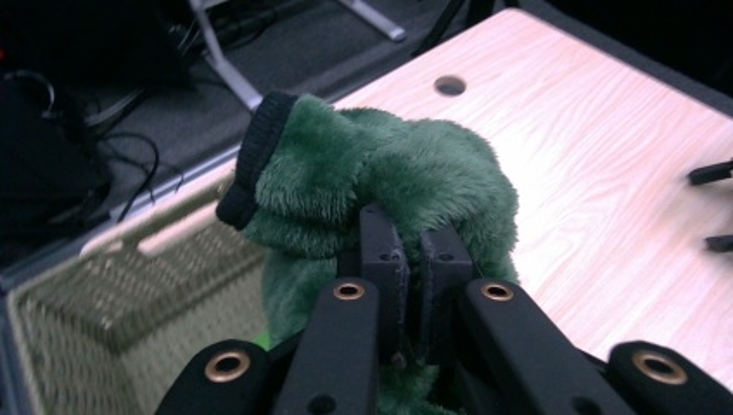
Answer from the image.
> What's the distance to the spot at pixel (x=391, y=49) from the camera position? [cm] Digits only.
172.2
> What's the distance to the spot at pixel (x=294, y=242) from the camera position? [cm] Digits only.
11.9
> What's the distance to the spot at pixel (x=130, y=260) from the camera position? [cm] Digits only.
35.5
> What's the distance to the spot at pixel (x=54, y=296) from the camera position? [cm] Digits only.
32.9
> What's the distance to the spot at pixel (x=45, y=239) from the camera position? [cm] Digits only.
120.5
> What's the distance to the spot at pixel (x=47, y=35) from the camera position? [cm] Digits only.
137.0
